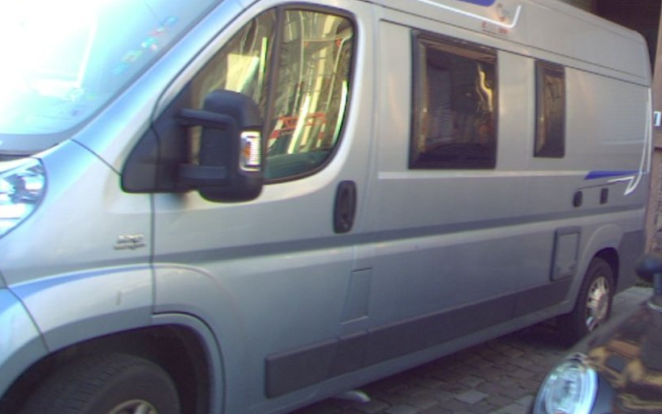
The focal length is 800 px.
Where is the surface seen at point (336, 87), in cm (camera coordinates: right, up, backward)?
(3, 48, -336)

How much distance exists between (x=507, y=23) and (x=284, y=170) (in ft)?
6.05

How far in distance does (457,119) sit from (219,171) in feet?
7.27

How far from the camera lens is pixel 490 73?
4.37 meters

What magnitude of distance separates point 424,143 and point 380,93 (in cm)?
70

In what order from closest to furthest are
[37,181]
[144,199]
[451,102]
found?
[37,181] < [144,199] < [451,102]

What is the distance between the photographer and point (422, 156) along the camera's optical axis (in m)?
3.83

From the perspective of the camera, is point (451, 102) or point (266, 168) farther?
point (451, 102)

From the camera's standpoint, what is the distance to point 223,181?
2.74m

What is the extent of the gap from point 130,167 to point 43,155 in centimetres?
25

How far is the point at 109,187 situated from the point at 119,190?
0.03 metres

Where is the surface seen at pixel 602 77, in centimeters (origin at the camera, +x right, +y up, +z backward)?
(193, 89, -544)

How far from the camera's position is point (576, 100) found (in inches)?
201

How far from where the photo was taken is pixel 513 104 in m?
4.50

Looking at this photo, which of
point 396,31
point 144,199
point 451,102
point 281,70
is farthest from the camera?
point 451,102

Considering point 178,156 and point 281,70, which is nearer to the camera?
point 178,156

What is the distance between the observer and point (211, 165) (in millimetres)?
2746

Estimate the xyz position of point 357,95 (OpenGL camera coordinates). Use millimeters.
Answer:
(121, 466, -3488)

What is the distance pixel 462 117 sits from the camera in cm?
459

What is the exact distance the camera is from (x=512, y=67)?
14.5ft

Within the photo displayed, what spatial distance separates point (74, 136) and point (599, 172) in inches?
152

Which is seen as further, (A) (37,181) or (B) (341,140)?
(B) (341,140)

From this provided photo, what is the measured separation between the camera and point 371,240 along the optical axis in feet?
11.9
